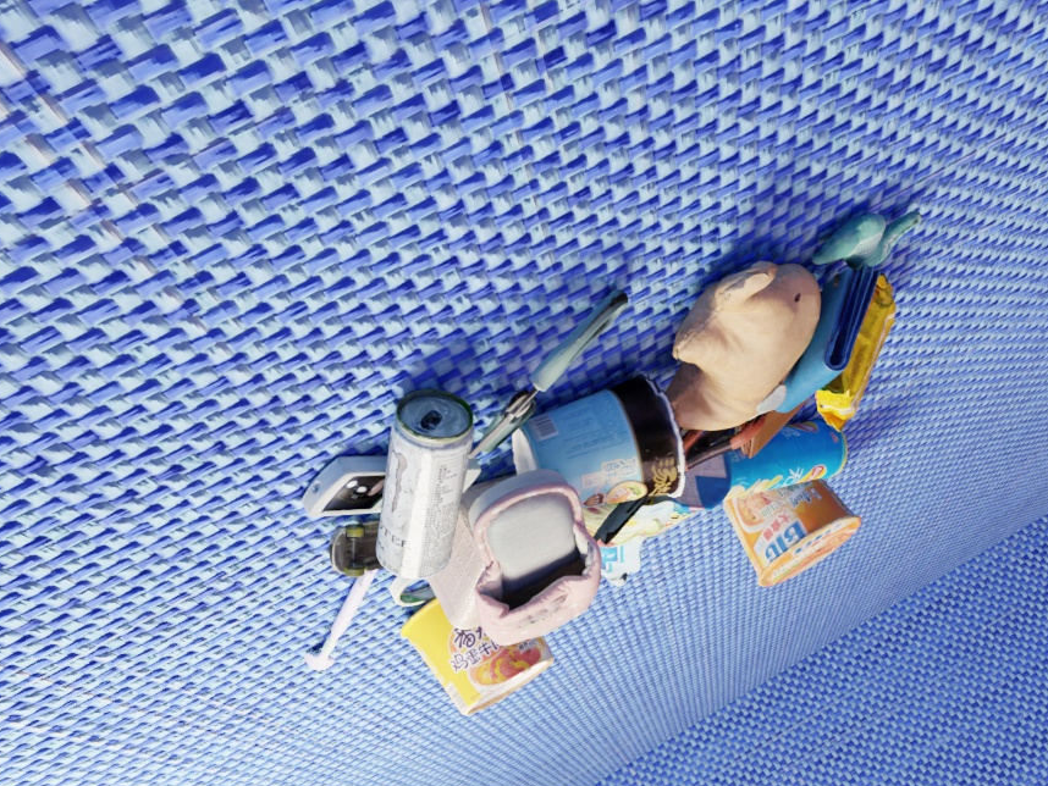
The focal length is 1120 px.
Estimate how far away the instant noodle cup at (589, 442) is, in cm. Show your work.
Opposite edges: (519, 471), (671, 410)
Real span across the view ≈ 13.6 cm
Span in pixels = √((671 − 519)² + (471 − 410)²) = 164 px
Depth = focal length × real span ÷ span in pixels = 1120 × 13.6 ÷ 164 = 92.9 cm
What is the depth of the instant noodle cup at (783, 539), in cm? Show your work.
Opposite edges: (751, 564), (858, 516)
Real span across the view ≈ 14.6 cm
Span in pixels = √((858 − 751)² + (564 − 516)²) = 117 px
Depth = focal length × real span ÷ span in pixels = 1120 × 14.6 ÷ 117 = 139.8 cm
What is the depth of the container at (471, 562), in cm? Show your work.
Opposite edges: (480, 482), (456, 628)
Real span across the view ≈ 13.2 cm
Span in pixels = √((480 − 456)² + (628 − 482)²) = 148 px
Depth = focal length × real span ÷ span in pixels = 1120 × 13.2 ÷ 148 = 99.9 cm
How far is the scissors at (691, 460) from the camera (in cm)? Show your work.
Opposite edges: (594, 539), (764, 414)
Real span across the view ≈ 18.9 cm
Span in pixels = √((764 − 594)² + (539 − 414)²) = 211 px
Depth = focal length × real span ÷ span in pixels = 1120 × 18.9 ÷ 211 = 100.3 cm
